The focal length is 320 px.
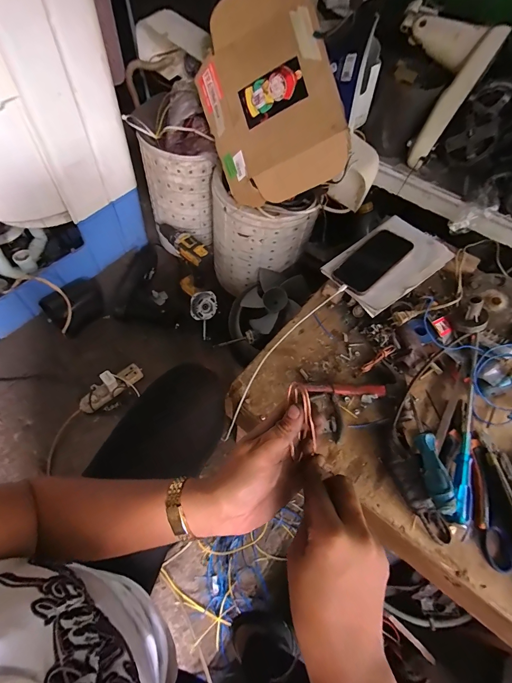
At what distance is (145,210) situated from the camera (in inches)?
41.41

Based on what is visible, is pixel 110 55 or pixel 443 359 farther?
pixel 110 55

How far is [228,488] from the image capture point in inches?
9.56

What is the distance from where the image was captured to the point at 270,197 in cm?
70.5

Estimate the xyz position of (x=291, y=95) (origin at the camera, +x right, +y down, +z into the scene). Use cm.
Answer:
(6.6, -47.1, 64.5)

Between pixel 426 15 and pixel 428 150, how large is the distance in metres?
0.286

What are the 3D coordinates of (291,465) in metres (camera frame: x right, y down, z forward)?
(0.032, 0.117, 0.287)

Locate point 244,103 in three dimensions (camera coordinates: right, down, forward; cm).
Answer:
(-2.7, -48.3, 67.7)

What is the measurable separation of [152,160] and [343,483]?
3.000ft

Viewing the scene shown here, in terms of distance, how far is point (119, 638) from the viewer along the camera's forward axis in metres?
0.273

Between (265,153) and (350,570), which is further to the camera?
(265,153)

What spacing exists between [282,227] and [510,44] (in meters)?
0.612

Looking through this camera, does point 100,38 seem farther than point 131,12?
No

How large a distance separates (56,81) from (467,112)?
0.839 metres

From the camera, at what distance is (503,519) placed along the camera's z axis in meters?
0.455

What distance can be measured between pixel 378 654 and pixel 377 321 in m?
0.515

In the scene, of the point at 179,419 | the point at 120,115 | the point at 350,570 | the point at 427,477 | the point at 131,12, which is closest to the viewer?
the point at 350,570

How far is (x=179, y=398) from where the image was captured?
0.554 meters

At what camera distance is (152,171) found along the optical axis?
2.912 ft

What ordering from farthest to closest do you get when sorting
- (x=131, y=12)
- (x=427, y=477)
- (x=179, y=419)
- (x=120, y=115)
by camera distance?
(x=131, y=12) → (x=120, y=115) → (x=179, y=419) → (x=427, y=477)

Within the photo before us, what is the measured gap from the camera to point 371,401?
21.48 inches

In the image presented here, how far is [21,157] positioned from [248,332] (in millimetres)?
653

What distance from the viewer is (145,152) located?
863 mm
